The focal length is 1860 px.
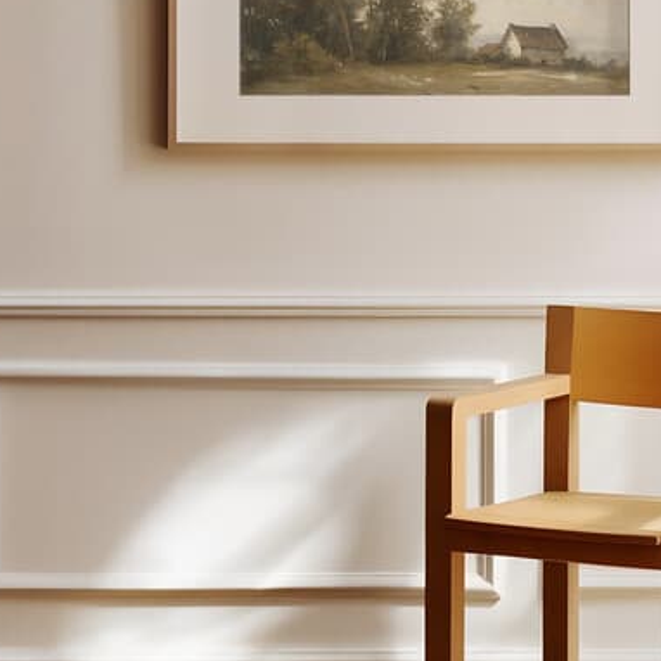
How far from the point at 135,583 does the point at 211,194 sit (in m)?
0.77

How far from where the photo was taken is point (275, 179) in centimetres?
363

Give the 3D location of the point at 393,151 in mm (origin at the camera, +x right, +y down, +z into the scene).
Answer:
(122, -346, 3591)

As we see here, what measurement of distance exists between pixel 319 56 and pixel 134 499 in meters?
0.93

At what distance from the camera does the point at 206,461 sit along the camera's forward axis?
3.67 metres

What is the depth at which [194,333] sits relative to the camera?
366cm

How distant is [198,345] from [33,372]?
319 millimetres

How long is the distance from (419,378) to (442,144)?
46 centimetres

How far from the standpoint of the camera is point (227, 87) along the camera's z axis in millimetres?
3606

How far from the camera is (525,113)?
3584mm

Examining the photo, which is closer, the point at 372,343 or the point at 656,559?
the point at 656,559

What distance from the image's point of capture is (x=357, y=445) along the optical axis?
366cm

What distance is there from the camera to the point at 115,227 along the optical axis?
3.65m

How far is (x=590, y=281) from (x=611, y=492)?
418 mm

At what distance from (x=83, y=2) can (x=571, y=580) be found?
1.45 metres

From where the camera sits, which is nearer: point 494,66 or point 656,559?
point 656,559

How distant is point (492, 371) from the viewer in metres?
3.62

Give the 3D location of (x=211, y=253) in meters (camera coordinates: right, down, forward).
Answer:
(-0.23, -0.15, 3.65)

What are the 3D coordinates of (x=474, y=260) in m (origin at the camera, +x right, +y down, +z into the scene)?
(0.28, -0.14, 3.62)

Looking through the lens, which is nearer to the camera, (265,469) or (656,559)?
(656,559)

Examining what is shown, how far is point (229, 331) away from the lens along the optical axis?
365cm
